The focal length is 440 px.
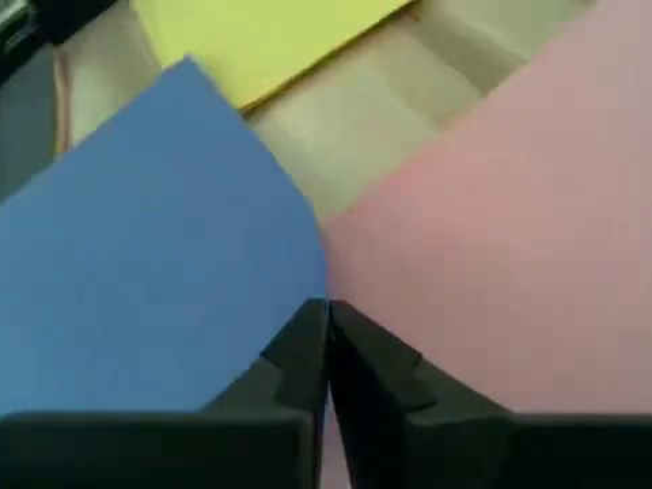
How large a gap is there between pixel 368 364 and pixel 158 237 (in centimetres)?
15.4

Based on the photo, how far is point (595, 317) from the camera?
12.9 centimetres

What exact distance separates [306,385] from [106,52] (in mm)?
345

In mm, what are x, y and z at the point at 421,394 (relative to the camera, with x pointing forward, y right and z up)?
(62, 13, -21)

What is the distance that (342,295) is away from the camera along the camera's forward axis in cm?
15.9

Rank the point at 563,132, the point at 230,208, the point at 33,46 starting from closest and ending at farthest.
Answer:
the point at 563,132 < the point at 230,208 < the point at 33,46

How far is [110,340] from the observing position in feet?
0.611

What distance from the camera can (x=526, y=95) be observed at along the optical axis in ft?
0.570

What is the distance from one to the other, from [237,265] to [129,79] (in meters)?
0.190

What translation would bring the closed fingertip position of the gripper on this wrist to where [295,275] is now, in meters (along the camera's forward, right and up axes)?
(0.063, -0.014, 0.007)

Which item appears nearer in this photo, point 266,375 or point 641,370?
point 266,375

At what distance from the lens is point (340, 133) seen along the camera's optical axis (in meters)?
0.200

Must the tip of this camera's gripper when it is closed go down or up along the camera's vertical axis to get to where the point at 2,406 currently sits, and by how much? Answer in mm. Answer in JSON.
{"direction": "down", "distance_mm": 55}

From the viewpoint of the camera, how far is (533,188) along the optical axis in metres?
0.154

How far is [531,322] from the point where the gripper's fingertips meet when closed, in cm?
6.3

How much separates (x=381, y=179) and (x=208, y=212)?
7.9cm

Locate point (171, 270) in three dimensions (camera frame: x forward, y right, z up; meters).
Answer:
(0.192, -0.069, -0.012)

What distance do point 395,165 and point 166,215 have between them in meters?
0.106

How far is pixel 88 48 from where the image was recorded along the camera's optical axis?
0.332 metres

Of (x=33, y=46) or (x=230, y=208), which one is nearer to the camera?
(x=230, y=208)

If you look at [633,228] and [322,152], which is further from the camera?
[322,152]

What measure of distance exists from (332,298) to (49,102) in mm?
287

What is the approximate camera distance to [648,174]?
14.3 cm

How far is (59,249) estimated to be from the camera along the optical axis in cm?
20.6

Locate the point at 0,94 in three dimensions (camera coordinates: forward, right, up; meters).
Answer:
(0.352, -0.276, 0.128)

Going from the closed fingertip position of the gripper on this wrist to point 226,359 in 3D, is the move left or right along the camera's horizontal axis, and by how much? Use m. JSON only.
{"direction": "left", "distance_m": 0.040}

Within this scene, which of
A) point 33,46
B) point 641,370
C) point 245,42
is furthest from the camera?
point 33,46
